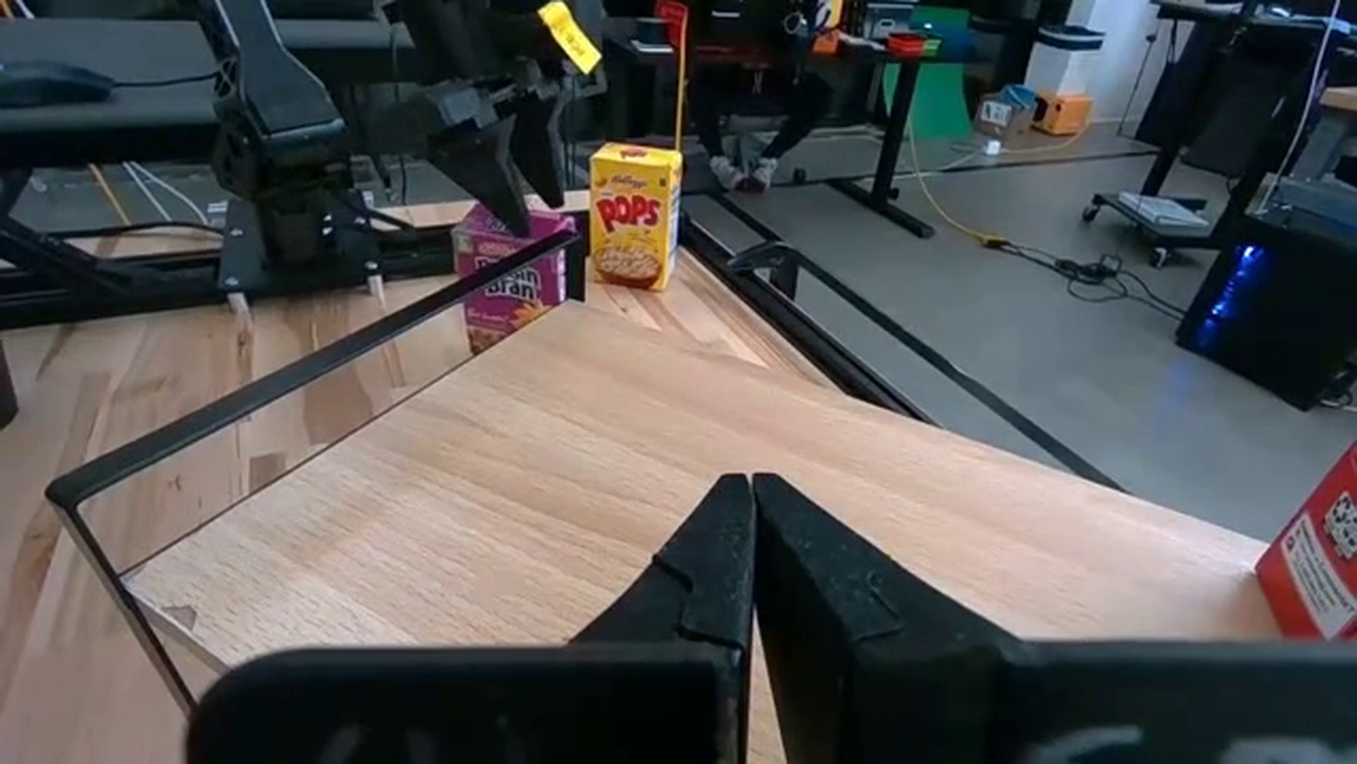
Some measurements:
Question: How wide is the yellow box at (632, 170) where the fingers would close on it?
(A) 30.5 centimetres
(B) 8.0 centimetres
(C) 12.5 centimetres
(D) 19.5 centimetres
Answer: B

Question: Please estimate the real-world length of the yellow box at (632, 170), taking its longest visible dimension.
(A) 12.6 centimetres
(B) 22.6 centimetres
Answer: A

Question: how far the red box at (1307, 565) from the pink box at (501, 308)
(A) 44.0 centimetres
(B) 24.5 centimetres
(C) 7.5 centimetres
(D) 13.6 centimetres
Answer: A

